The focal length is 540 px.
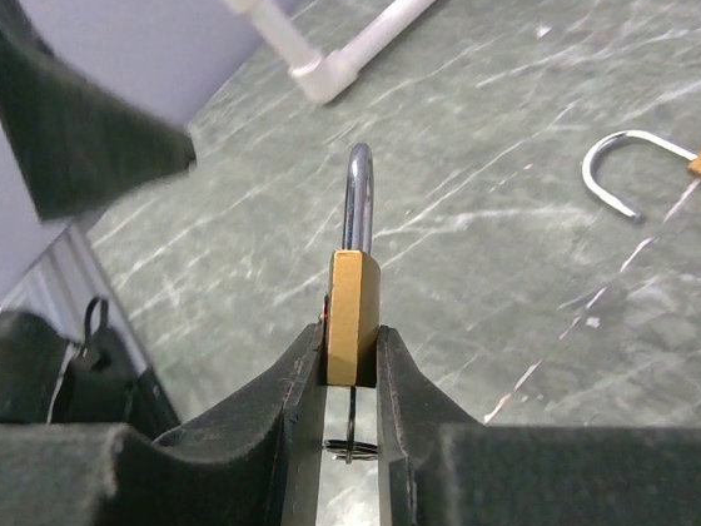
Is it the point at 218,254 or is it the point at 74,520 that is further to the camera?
the point at 218,254

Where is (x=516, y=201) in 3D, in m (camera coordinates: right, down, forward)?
(0.117, -0.044, 0.379)

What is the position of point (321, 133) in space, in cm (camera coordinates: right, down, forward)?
(-2.8, -12.3, 52.0)

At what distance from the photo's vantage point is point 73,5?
0.550 meters

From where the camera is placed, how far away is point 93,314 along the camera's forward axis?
55.2 cm

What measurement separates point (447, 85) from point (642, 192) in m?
0.197

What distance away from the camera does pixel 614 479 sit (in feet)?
0.101

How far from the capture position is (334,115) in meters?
0.522

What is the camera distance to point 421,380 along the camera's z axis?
0.102 m

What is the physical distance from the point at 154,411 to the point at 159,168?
12.52 inches

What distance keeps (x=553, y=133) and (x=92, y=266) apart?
494 millimetres

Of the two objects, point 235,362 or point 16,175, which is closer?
point 235,362

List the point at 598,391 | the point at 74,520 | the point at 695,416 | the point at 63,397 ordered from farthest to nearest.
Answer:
the point at 63,397 → the point at 598,391 → the point at 695,416 → the point at 74,520

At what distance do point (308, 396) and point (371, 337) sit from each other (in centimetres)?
3.3

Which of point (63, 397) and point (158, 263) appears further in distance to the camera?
point (158, 263)

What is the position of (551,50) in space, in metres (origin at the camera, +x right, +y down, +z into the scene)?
(0.160, -0.169, 0.426)

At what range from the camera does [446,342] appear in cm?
35.6

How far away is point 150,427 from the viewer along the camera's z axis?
440 mm

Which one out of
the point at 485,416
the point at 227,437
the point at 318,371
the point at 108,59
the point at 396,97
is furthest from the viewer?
the point at 108,59

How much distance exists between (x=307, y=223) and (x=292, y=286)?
5.9 centimetres

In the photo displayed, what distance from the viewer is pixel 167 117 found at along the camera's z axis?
65.7 centimetres

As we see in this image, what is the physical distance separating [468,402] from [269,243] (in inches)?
9.26

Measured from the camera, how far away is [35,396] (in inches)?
14.53
